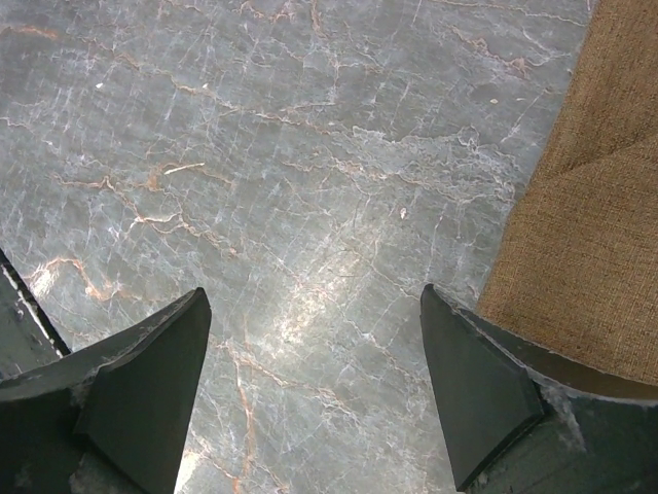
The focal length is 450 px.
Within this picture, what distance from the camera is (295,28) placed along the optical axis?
0.934 feet

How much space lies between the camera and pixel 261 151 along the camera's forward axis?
281 millimetres

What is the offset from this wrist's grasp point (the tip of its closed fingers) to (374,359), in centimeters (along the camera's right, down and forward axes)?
(2.9, 4.3, 8.8)

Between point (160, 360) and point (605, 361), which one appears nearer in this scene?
point (160, 360)

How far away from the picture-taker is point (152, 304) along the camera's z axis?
0.30m

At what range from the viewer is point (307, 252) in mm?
260

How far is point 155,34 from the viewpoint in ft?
1.08

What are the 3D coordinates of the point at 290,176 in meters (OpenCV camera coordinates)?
(-0.024, -0.043, 0.271)

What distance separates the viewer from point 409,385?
229 mm

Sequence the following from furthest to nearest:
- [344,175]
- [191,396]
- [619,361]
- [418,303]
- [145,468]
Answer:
[344,175], [418,303], [619,361], [191,396], [145,468]

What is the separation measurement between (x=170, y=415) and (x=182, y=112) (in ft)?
0.82

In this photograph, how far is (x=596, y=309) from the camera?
0.18 m

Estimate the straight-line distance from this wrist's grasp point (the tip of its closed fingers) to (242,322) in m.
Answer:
0.13

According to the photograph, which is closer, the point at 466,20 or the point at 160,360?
the point at 160,360

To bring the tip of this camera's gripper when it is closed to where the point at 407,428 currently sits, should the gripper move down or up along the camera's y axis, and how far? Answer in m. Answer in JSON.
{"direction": "down", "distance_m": 0.075}

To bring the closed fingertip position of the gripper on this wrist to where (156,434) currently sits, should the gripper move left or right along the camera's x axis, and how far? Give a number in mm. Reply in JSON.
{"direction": "left", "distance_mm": 34}

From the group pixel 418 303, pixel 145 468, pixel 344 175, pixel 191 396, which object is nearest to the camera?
pixel 145 468

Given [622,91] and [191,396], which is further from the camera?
[622,91]

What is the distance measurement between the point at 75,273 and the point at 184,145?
0.13m

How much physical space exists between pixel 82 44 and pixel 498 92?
0.33 meters

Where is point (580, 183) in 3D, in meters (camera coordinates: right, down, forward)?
(0.105, -0.026, 0.188)

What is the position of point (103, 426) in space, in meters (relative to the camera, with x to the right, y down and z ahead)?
(-0.039, 0.031, 0.076)

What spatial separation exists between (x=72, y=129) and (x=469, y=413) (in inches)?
14.52

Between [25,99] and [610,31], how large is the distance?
1.413ft

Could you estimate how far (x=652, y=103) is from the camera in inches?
7.43

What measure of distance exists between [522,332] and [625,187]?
0.236 feet

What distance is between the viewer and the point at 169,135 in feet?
1.02
